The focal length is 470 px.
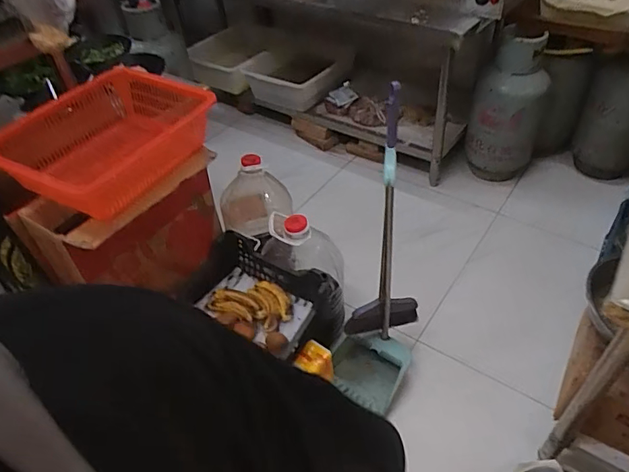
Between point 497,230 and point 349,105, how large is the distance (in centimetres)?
94.6

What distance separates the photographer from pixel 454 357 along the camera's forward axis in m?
1.634

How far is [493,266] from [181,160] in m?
1.347

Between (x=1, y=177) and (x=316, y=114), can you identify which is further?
(x=316, y=114)

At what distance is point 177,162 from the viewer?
105.6 cm

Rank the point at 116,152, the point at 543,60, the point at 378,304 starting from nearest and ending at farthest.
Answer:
the point at 116,152, the point at 378,304, the point at 543,60

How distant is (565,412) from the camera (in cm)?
118.7

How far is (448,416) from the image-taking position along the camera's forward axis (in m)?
1.480

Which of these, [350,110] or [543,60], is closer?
[543,60]

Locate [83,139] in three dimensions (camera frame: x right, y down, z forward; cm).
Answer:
(-50.0, -21.1, 106.2)

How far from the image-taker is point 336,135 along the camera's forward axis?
7.960ft

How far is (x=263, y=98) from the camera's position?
2.461 metres

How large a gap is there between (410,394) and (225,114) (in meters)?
1.712

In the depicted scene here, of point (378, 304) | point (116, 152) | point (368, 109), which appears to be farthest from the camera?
point (368, 109)

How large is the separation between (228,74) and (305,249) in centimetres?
127.3

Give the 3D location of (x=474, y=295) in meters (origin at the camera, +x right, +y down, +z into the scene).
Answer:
(0.624, 0.230, 1.803)

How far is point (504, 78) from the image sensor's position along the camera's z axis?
196.9 cm

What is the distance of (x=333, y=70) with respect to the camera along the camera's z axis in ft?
7.944

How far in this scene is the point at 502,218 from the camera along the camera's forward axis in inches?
81.36

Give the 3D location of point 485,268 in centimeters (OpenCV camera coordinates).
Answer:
(69.8, 13.3, 187.9)

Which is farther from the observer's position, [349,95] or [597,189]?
[349,95]

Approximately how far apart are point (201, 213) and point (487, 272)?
3.905ft

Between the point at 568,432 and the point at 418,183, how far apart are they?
4.414ft
